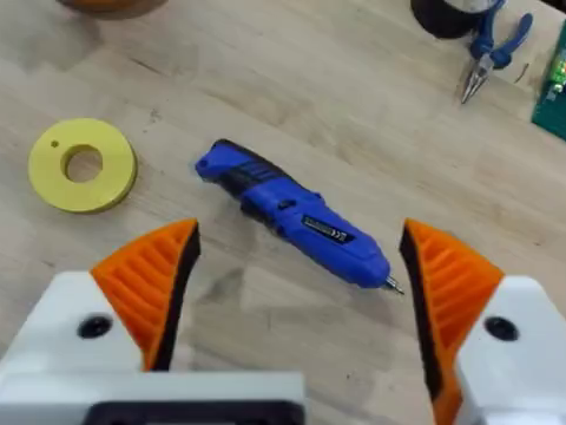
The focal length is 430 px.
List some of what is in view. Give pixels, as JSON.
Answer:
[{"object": "yellow ring", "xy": [81, 165]}, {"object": "screwdriver", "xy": [294, 224]}]

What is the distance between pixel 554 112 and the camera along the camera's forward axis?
502 mm

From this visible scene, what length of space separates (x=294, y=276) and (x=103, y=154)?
0.212m

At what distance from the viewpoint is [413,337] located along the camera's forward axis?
42.6cm

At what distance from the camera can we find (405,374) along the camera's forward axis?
418 millimetres

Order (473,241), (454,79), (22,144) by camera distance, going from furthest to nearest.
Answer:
1. (454,79)
2. (473,241)
3. (22,144)

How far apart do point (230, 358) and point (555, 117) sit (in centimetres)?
45.5

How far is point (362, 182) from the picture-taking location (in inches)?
17.69

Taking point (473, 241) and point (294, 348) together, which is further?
point (473, 241)

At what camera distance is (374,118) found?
467 mm

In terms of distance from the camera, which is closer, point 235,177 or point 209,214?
point 235,177

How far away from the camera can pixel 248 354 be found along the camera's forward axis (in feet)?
1.306

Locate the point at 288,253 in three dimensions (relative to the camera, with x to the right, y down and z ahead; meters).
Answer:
(0.005, 0.040, 0.422)

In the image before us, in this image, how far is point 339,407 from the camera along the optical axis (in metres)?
0.402

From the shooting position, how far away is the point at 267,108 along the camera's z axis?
1.470 ft

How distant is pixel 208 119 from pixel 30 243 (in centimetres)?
19.9

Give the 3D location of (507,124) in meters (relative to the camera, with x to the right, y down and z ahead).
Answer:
(0.259, -0.101, 0.492)

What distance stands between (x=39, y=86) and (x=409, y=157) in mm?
379
